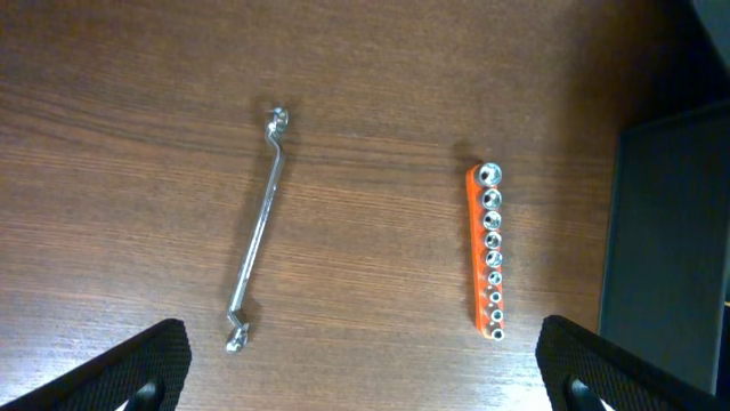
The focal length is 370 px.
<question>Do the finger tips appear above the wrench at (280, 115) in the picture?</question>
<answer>No</answer>
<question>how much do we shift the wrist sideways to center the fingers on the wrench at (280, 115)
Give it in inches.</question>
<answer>2.2 inches to the left</answer>
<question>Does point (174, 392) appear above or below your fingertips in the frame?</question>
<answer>Below</answer>
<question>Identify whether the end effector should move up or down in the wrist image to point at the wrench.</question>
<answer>Up</answer>
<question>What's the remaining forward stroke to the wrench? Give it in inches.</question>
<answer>7.0 inches</answer>
